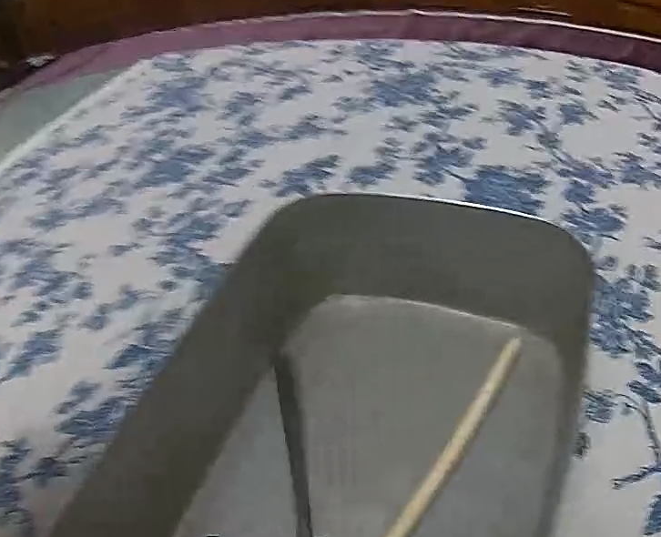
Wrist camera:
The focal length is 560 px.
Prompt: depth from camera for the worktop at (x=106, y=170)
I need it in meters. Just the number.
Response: 0.426

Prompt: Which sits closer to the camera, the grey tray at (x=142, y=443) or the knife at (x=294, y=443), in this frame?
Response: grey tray

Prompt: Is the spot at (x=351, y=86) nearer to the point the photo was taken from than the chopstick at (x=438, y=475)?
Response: No.

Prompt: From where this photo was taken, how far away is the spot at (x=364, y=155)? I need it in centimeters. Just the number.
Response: 36.0

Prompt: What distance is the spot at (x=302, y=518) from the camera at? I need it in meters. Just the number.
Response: 0.172

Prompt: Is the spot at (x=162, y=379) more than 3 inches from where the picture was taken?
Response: Yes.

